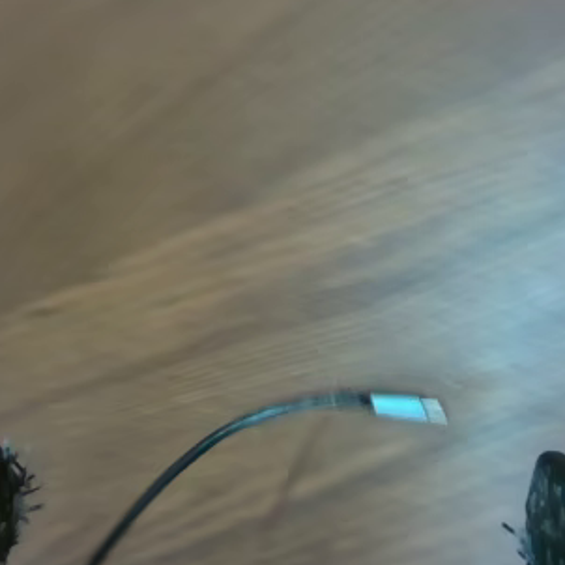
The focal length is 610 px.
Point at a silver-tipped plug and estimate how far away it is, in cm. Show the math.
Location: (393, 406)
Edges: (372, 404), (444, 411)
Apparent size = √((444 - 372)² + (411 - 404)²) = 72 px
Real size ≈ 3.9 cm
Distance from the camera = focal length × real size / apparent size = 610 × 3.9 / 72 = 33.0 cm
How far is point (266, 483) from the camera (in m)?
0.355
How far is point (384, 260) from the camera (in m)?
0.339
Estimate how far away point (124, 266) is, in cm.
43.2
